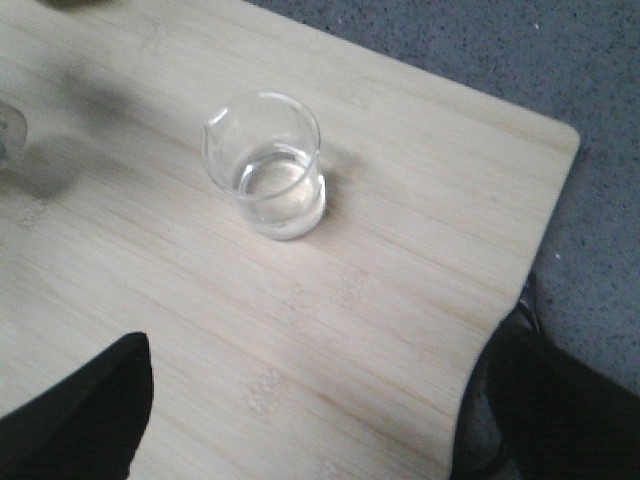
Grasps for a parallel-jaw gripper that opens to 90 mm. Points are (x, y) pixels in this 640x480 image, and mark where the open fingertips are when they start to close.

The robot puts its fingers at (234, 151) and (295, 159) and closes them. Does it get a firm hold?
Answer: No

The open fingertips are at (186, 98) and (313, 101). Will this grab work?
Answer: No

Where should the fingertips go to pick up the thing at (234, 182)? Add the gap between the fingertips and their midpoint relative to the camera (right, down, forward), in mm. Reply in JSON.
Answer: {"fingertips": [[189, 169], [341, 152]], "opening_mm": 87, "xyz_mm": [-33, -39, 277]}

